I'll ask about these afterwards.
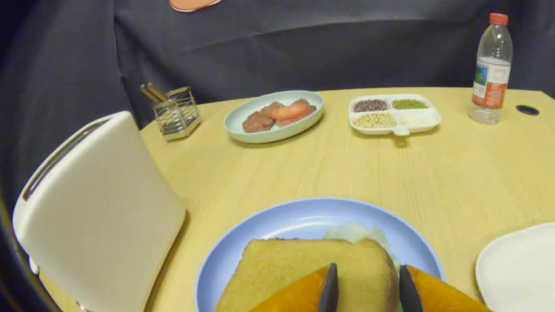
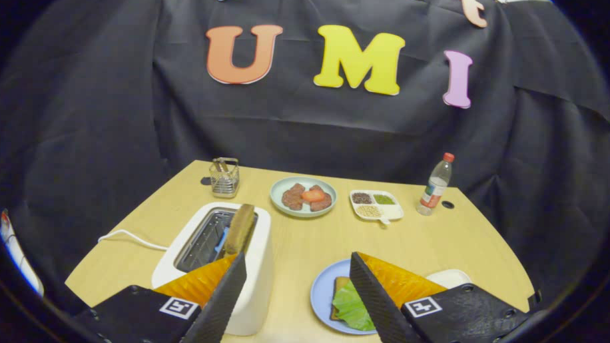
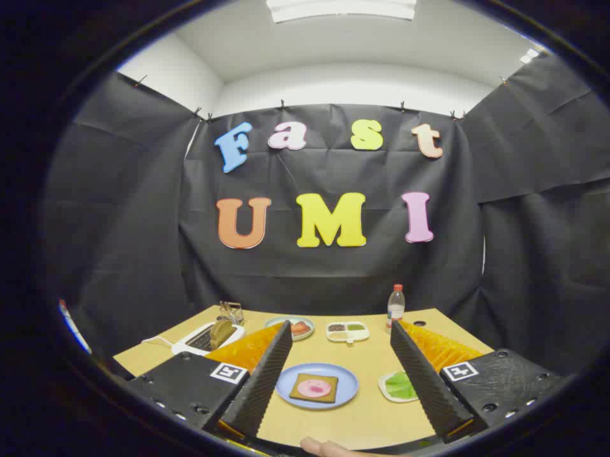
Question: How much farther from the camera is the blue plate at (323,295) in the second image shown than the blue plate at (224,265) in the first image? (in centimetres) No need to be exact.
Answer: 10 cm

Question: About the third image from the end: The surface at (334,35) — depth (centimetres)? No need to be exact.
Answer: 66 cm

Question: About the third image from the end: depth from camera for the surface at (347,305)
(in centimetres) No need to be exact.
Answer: 11 cm

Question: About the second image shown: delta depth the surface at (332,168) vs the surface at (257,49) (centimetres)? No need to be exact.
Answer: 23 cm

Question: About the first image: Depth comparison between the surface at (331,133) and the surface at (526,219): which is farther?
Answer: the surface at (331,133)

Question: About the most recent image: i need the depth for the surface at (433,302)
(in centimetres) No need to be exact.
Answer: 92 cm

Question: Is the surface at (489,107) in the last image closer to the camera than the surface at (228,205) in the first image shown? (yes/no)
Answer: no

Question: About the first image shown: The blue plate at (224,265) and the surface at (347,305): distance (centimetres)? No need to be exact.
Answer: 15 cm

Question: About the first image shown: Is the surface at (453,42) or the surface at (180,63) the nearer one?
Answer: the surface at (453,42)

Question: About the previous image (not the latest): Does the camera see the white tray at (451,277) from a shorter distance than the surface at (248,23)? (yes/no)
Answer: yes

